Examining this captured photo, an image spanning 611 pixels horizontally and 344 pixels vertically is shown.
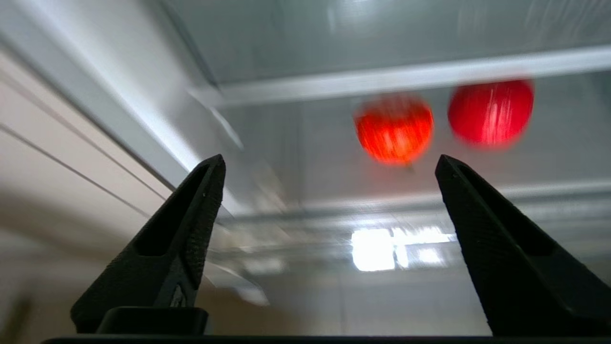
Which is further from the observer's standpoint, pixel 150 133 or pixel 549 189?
pixel 549 189

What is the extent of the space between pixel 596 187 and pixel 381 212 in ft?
0.750

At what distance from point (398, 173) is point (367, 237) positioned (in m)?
0.086

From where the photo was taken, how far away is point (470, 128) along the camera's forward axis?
1.067ft

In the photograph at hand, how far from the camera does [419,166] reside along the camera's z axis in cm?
36.2

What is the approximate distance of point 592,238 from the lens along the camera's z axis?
1.128 ft

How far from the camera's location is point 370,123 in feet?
1.099

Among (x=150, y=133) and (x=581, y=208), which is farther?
(x=581, y=208)

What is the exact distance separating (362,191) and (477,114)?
5.74 inches

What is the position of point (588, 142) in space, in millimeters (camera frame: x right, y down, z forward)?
(314, -34, 336)

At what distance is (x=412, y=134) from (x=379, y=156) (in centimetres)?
4.4

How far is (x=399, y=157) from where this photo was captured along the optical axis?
33.9 cm

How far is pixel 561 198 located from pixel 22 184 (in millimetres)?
583

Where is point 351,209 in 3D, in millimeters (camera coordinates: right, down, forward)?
(54, 44, 368)

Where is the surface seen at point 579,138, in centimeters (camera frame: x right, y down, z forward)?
(30.6, -3.9, 33.9)

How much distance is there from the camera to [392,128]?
12.84 inches

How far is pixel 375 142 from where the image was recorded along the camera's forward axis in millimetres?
336

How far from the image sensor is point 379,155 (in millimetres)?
344

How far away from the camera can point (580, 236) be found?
346 millimetres

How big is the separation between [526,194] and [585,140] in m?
0.089
